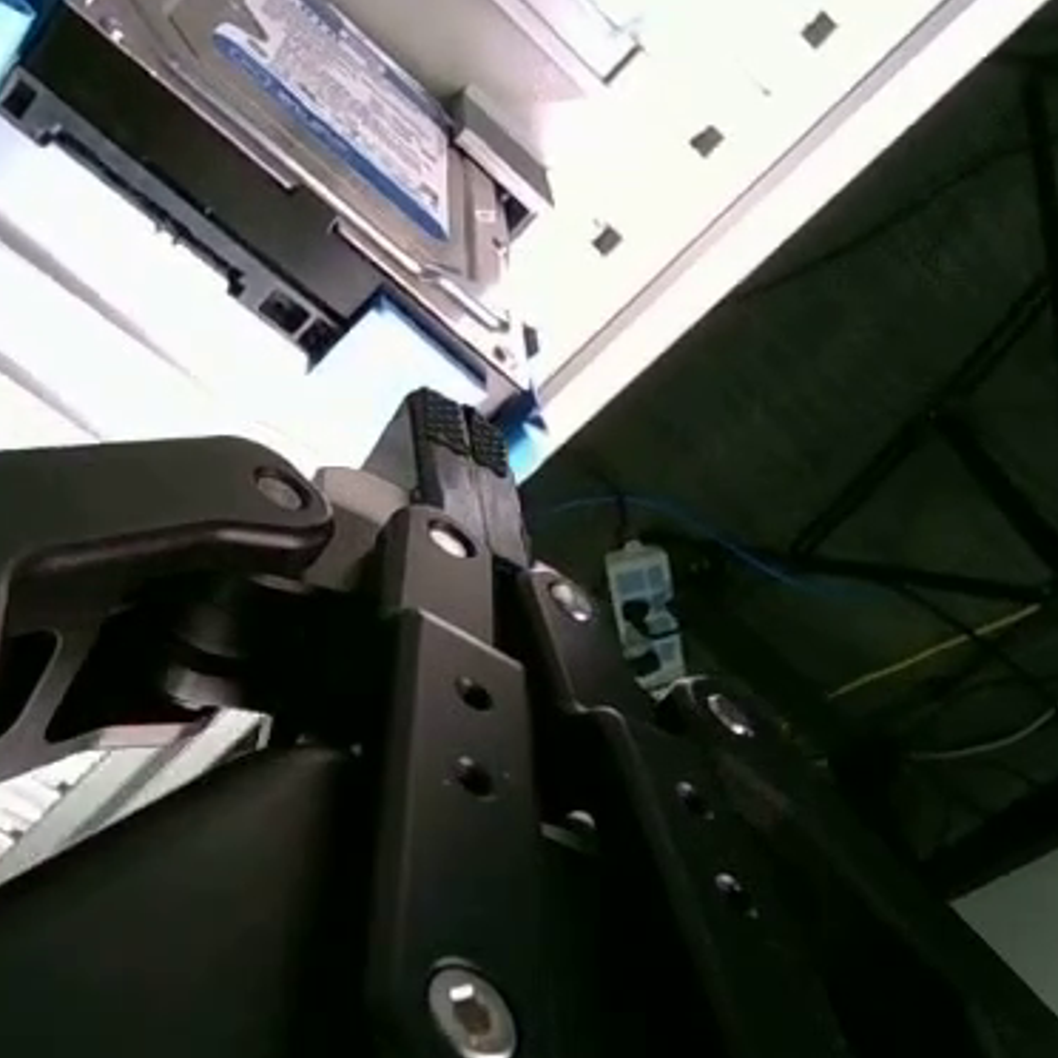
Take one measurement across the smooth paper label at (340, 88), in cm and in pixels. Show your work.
Physical size ≈ 5.7 cm
Edge pixels: (242, 3), (444, 178)
Size in the image = √((444 - 242)² + (178 - 3)²) = 267 px
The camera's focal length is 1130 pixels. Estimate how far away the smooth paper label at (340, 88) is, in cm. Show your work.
Distance = focal length · physical size / size in the image = 1130 · 5.7 / 267 = 24.1 cm
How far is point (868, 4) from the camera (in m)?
0.31
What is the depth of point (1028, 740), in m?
1.52
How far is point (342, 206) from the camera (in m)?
0.19
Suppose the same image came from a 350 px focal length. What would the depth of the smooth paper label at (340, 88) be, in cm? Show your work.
Distance = focal length · physical size / size in the image = 350 · 5.7 / 267 = 7.5 cm
